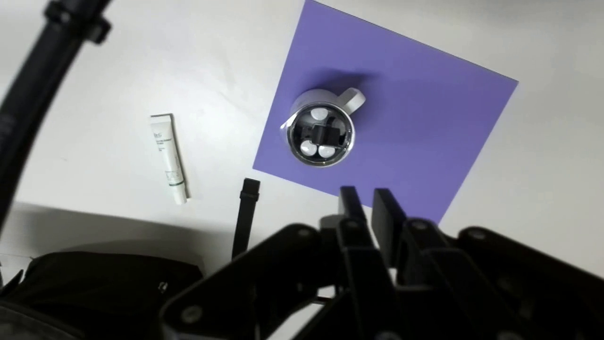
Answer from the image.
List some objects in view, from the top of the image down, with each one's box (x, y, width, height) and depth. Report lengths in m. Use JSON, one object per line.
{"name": "purple paper sheet", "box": [253, 0, 265, 222], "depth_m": 0.517}
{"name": "white mug", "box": [280, 87, 85, 80], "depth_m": 0.431}
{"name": "white ball", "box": [310, 108, 18, 13], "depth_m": 0.428}
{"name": "white tube", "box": [150, 115, 37, 89], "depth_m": 0.518}
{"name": "white ball", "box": [300, 140, 18, 16], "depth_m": 0.445}
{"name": "white ball", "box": [318, 145, 18, 14], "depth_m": 0.446}
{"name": "black strap", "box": [232, 178, 28, 80], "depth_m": 0.569}
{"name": "black backpack", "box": [0, 252, 202, 88], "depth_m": 0.524}

